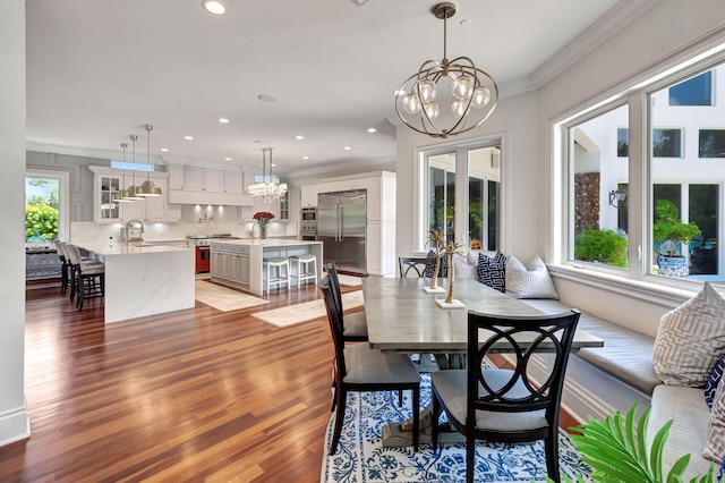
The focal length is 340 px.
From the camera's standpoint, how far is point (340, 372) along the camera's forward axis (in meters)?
1.75

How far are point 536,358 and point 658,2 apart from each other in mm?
2573

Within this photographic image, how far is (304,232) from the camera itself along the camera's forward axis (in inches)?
357

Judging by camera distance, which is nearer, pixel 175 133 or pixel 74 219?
pixel 175 133

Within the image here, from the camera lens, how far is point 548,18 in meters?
2.53

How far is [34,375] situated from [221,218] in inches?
266

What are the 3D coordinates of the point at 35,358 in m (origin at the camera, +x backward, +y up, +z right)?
(-2.97, -1.03, -2.87)

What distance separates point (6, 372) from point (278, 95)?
11.2 feet

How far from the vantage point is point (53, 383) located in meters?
2.52

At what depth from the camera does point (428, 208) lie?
4.62m

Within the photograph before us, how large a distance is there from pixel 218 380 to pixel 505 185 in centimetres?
339

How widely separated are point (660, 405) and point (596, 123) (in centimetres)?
241

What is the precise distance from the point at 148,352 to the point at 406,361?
2575mm

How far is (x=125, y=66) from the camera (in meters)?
3.23

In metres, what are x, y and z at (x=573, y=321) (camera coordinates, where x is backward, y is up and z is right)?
(-1.29, -0.31, 0.81)

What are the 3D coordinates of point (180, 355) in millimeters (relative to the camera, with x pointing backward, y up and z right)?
(-3080, -1036, -1655)

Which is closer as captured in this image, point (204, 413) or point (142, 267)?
point (204, 413)

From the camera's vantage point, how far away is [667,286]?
7.34 ft

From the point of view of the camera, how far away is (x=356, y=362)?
1.90 meters

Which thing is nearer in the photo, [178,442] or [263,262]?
[178,442]

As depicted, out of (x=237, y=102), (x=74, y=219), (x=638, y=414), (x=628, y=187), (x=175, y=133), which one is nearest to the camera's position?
(x=638, y=414)

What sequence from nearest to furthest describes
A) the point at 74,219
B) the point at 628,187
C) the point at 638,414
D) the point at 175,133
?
the point at 638,414
the point at 628,187
the point at 175,133
the point at 74,219

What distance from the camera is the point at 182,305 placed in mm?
4652
